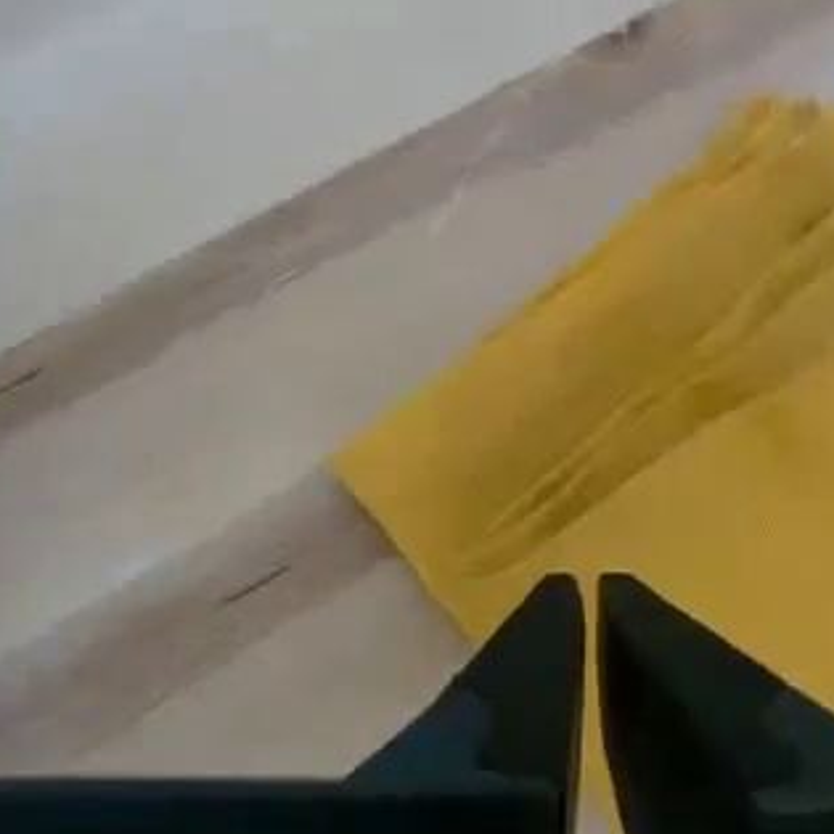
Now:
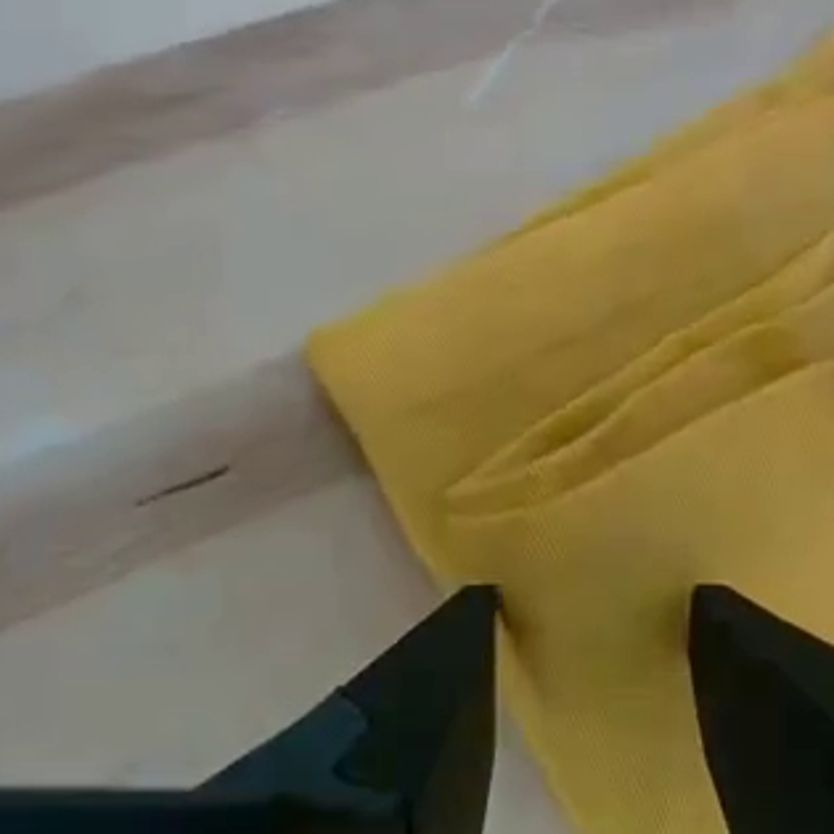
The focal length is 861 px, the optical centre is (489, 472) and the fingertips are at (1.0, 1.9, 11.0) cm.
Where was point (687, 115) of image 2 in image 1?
[617, 212]
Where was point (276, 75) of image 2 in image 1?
[278, 250]
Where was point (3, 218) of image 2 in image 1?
[89, 401]
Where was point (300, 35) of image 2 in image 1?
[291, 218]
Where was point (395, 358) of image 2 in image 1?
[403, 458]
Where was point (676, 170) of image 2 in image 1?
[608, 263]
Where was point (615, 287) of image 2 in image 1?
[570, 369]
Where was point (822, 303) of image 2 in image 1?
[745, 351]
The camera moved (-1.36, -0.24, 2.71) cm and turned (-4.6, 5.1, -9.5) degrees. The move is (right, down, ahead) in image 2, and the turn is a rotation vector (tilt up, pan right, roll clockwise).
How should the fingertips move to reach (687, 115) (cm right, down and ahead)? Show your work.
Match in image 1: (617, 212)
Lens distortion: small
Corrected for the turn = (617, 212) rotated by (4.6, -5.1, 9.5) degrees = (590, 157)
Shift in x = 590 - 687 = -97 px
Pixels from centre = 590 - 489 = 101 px
Depth = (focal length * move right - pixels from centre * move ahead) / shift = (861 * (-1.36) - 101 * 2.71) / (-97) = (-1170.96 - 273.71) / (-97) = -1444.67 / (-97) = 14.9 cm
Right of the camera = (x - centre x) * depth / focal length = (687 - 489) * 14.9 / 861 = 3.4 cm
Down from the camera = (y - centre y) * depth / focal length = (115 - 472) * 14.9 / 861 = -6.2 cm
Offset = (right, down, depth) - fingertips = (3.4, -6.2, 14.9) - (1.0, 1.9, 11.0) = (2.4, -8.1, 3.9) cm
Between the fingers? no
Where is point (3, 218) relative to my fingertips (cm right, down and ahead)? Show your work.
Match in image 1: (89, 401)
Lens distortion: small
Corrected for the turn = (89, 401) rotated by (4.6, -5.1, 9.5) degrees = (10, 250)
Shift in y = 250 - 218 = 32 px
Pixels from centre = 250 - 472 = -222 px
Depth = (focal length * move down - pixels from centre * move ahead) / shift = (861 * (-0.24) - (-222) * 2.71) / 32 = (-206.64 - (-601.62)) / 32 = 394.98 / 32 = 12.3 cm
Right of the camera = (x - centre x) * depth / focal length = (3 - 489) * 12.3 / 861 = -6.9 cm
Down from the camera = (y - centre y) * depth / focal length = (218 - 472) * 12.3 / 861 = -3.6 cm
Offset = (right, down, depth) - fingertips = (-6.9, -3.6, 12.3) - (1.0, 1.9, 11.0) = (-7.9, -5.5, 1.3) cm
Between the fingers? no
